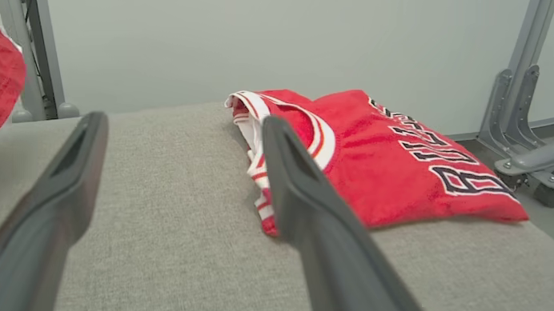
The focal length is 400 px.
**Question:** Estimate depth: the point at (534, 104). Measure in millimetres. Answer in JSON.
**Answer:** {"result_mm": 1051}

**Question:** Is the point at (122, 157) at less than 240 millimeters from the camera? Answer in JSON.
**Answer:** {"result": false}

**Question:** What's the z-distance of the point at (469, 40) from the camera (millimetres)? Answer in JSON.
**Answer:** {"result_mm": 903}

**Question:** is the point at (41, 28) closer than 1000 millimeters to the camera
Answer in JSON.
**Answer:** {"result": true}

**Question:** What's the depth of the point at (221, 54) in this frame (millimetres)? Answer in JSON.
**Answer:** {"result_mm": 737}

